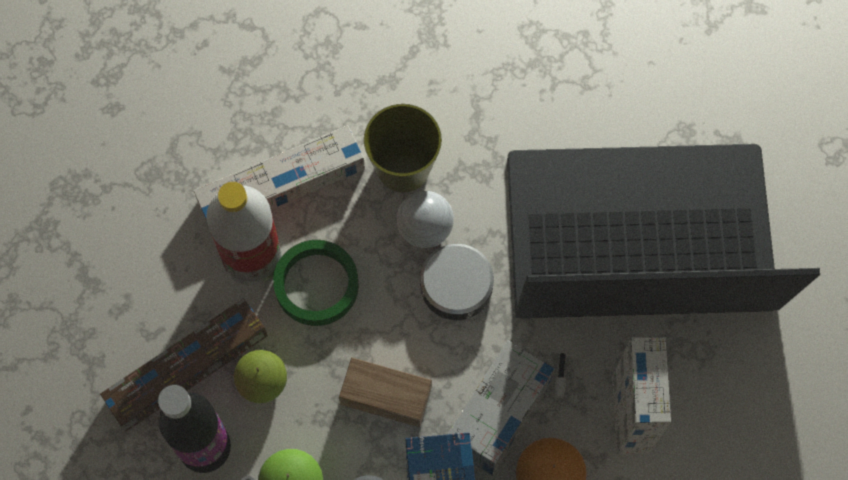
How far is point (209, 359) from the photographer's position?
5.703 feet

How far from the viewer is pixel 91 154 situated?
1860 millimetres

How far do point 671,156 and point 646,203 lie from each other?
69 mm

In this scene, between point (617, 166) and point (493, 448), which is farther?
point (617, 166)

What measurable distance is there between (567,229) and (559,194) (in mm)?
45

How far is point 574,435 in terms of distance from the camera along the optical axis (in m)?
1.75

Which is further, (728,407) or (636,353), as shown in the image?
(728,407)

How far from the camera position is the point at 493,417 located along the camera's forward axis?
1.68 m

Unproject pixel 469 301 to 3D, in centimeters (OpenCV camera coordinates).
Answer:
(5.2, 7.0, 176.4)

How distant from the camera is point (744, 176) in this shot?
1.84 m

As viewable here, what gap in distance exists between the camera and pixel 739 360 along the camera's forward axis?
5.835 ft

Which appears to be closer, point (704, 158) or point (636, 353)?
point (636, 353)

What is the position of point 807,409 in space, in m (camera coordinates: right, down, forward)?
(0.438, 0.193, 1.760)

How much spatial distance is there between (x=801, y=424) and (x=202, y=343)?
0.69 metres

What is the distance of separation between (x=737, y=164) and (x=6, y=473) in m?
0.92

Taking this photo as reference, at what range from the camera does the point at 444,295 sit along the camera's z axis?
176.7 centimetres

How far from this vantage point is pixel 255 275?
1.77 meters
